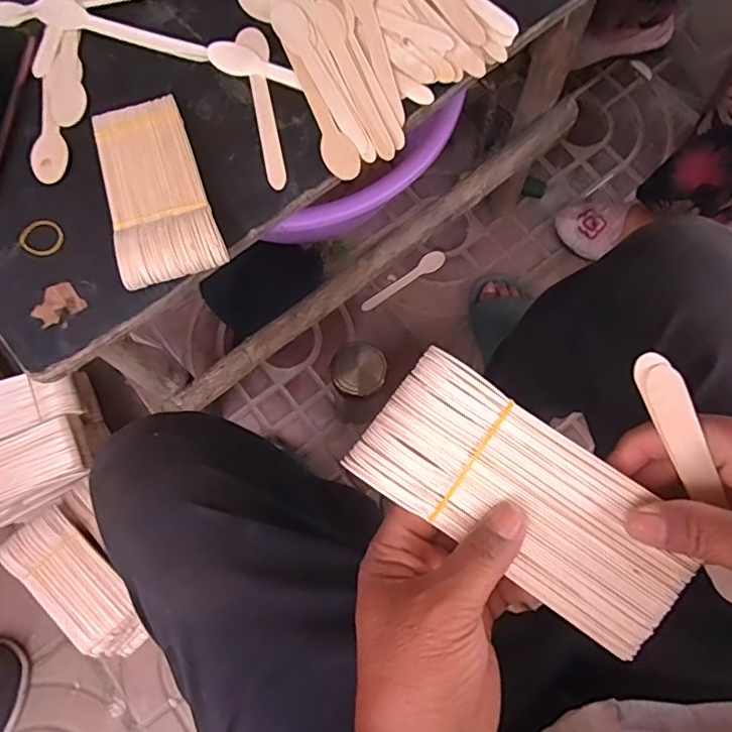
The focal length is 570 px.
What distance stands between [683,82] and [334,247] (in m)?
0.702

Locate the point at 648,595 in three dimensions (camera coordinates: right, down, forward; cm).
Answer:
(12.9, 10.5, 26.1)

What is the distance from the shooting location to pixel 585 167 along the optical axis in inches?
38.96

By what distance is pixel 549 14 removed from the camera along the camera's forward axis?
0.526 m

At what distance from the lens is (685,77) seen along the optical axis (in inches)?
40.60

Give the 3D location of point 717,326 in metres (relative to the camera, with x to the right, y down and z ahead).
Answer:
(0.229, -0.026, 0.373)

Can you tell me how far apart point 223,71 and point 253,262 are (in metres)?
0.408

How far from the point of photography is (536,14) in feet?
1.721

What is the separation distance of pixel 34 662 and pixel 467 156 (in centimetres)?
99.5

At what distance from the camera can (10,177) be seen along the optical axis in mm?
480

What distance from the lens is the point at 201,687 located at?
361 millimetres

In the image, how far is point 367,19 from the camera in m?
0.505

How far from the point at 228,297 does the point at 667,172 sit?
63.7cm

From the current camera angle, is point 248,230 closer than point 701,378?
No

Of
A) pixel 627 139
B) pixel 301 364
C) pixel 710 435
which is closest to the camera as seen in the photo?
pixel 710 435

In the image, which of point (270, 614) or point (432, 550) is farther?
point (270, 614)

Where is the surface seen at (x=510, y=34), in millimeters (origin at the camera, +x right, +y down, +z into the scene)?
(126, -288, 498)

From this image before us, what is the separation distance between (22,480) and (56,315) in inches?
15.04

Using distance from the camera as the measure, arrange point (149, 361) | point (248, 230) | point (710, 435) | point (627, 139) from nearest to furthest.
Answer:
1. point (710, 435)
2. point (248, 230)
3. point (149, 361)
4. point (627, 139)

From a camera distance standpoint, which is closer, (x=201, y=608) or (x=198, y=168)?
(x=201, y=608)

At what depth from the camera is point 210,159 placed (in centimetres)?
48.4

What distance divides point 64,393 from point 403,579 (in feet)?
2.097

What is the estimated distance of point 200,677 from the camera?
360 millimetres
